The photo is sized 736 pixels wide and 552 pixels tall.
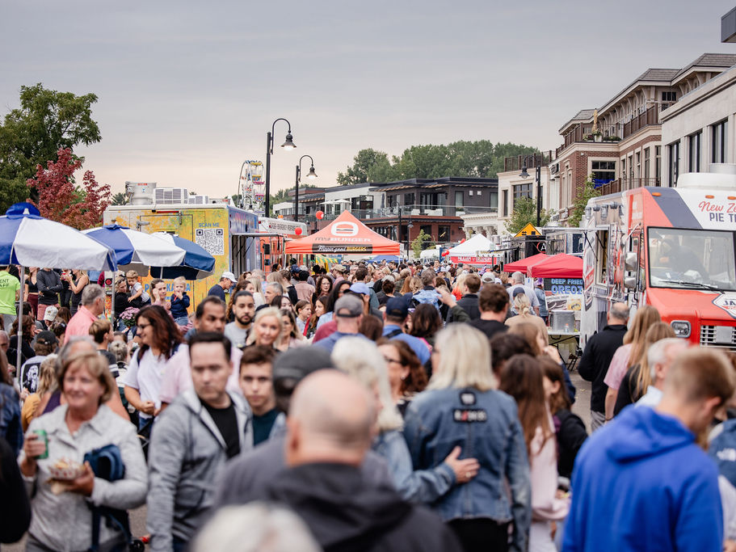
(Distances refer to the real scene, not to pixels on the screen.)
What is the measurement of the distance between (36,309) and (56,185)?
23.9 metres

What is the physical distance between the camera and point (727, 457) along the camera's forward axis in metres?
4.16

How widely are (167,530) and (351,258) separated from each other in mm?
55101

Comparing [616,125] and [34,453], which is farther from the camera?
[616,125]

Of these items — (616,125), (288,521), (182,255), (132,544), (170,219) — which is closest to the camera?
(288,521)

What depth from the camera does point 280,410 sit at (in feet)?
12.0

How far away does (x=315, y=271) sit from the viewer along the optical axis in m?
29.6

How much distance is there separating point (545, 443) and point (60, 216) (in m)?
36.3

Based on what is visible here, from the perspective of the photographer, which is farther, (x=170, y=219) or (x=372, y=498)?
(x=170, y=219)

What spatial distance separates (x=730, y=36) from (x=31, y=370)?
110ft

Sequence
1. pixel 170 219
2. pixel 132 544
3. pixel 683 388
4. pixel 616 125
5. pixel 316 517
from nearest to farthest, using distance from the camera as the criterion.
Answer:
pixel 316 517 → pixel 683 388 → pixel 132 544 → pixel 170 219 → pixel 616 125

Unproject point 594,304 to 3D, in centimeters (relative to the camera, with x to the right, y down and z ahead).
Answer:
(396, 50, 1434)

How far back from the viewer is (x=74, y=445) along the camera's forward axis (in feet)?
13.4

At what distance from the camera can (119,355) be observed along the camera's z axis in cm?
811

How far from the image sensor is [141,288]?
1444 cm

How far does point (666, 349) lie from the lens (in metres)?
5.05

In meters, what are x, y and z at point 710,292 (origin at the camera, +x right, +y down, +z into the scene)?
(4.61, 0.23, 11.03)

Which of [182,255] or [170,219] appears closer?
[182,255]

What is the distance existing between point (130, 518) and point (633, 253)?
742 cm

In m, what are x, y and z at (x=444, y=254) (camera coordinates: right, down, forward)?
(3.20, -0.91, 34.10)

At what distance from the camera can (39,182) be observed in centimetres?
3999

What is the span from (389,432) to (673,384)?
1216 mm

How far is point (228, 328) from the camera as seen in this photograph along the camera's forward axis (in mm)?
7906
